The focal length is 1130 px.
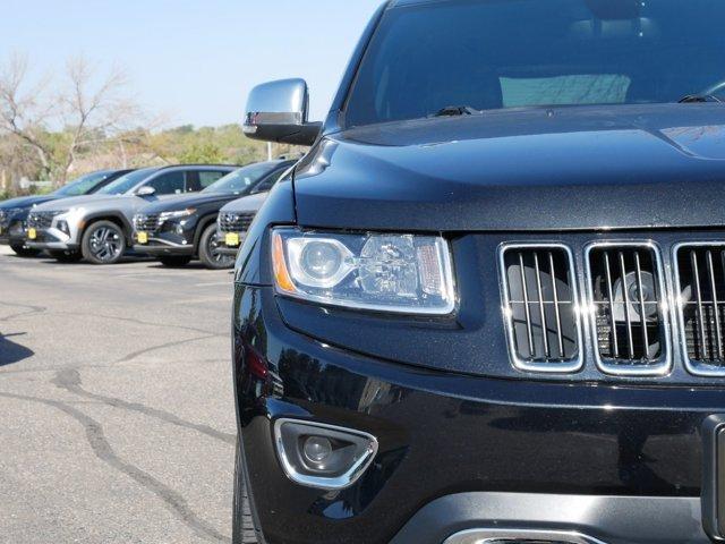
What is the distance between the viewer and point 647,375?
2.05m

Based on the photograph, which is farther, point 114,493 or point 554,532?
point 114,493

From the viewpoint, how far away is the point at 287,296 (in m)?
2.34

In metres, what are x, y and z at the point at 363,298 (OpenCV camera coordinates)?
(0.00, 0.05, 2.28)

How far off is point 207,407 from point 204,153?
54.4 meters

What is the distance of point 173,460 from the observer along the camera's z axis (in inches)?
182

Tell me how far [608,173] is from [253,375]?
32.2 inches

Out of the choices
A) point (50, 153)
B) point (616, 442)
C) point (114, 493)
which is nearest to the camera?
point (616, 442)

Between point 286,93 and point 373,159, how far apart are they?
1.43m

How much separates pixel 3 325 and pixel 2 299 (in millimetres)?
2458

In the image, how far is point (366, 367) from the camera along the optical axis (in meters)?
2.15

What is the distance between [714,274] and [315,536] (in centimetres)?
90

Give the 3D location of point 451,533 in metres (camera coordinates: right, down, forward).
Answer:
(0.16, 0.47, 2.06)

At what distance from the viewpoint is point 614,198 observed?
2145 millimetres

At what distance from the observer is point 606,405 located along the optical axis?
2.02 metres

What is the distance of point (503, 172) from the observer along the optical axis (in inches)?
91.4

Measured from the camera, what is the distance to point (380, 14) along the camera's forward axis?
13.3 ft

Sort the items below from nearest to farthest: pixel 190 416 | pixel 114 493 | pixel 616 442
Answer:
pixel 616 442 → pixel 114 493 → pixel 190 416

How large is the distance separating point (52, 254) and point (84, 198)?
118cm

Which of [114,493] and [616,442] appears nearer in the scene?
[616,442]

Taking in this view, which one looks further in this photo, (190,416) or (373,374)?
(190,416)

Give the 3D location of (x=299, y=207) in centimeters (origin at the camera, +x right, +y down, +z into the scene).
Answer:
(-14, -14, 245)

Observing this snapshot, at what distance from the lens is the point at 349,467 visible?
2.16 metres
